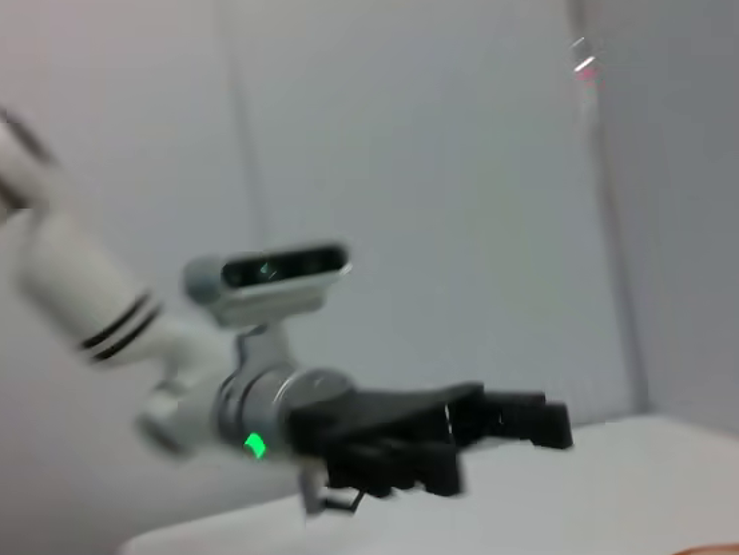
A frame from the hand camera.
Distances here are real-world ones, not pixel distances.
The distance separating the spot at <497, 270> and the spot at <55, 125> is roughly 48.3 centimeters.
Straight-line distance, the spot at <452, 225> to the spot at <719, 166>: 28.1 centimeters.
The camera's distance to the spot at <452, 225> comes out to 90.3 centimeters.
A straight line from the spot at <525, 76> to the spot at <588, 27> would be 9.7 centimeters long.
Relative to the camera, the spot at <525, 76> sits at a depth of 93.8 centimeters.
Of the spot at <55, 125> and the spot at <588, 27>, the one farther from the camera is the spot at <588, 27>.
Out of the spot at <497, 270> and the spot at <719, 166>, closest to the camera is the spot at <719, 166>.
